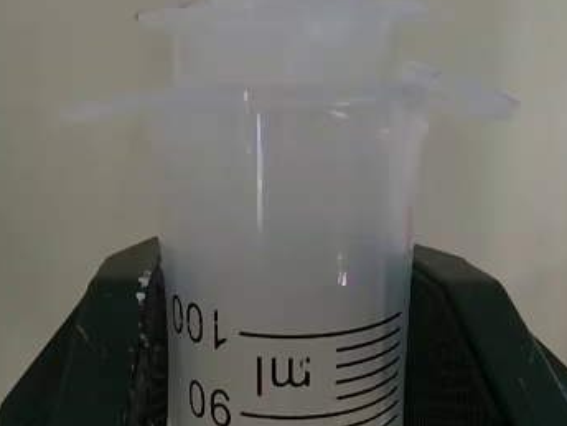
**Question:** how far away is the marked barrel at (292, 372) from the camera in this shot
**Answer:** 0.080 m

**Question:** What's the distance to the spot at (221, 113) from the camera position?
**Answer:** 0.076 m

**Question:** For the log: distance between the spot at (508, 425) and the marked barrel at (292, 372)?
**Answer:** 0.026 m

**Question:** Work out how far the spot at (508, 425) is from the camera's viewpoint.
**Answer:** 0.064 m

